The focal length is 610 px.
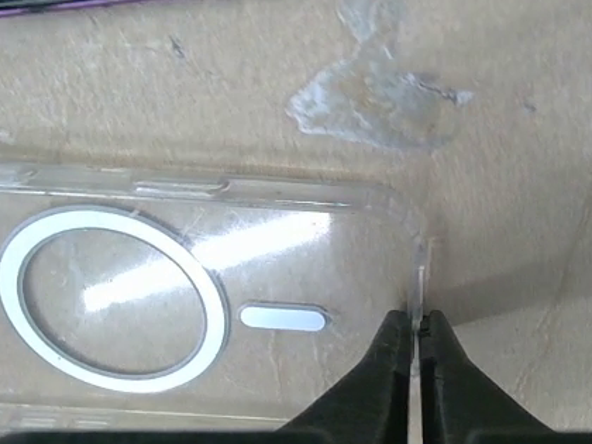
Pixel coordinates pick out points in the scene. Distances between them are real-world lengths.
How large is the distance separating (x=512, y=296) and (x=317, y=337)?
50mm

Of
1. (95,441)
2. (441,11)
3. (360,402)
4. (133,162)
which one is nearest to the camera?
(95,441)

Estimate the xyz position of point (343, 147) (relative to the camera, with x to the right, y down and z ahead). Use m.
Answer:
(0.011, -0.016, 0.133)

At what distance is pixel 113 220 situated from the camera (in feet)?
0.497

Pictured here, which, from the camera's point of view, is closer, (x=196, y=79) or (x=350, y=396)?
(x=350, y=396)

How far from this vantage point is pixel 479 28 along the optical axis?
117 mm

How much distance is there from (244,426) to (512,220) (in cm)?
9.5

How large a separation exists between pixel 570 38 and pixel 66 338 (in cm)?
14.1

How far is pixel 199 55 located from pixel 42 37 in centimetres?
3.1

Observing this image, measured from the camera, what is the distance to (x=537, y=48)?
0.116 m

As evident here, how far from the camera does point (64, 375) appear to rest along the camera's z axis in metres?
0.177

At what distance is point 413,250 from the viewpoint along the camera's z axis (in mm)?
140

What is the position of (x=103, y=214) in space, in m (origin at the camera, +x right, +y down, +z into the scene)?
(-0.043, -0.001, 0.151)

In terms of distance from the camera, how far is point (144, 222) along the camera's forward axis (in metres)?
0.150

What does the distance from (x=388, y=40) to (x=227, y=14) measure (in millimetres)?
31

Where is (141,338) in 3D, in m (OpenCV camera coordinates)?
(-0.038, 0.030, 0.166)

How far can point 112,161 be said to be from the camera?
0.145 m

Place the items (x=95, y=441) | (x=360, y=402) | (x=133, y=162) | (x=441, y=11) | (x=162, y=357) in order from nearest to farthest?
(x=95, y=441)
(x=360, y=402)
(x=441, y=11)
(x=133, y=162)
(x=162, y=357)

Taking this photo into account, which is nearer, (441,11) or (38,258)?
(441,11)

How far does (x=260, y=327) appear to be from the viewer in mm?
159

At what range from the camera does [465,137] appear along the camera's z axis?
12.6 cm

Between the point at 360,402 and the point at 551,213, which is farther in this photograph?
the point at 551,213
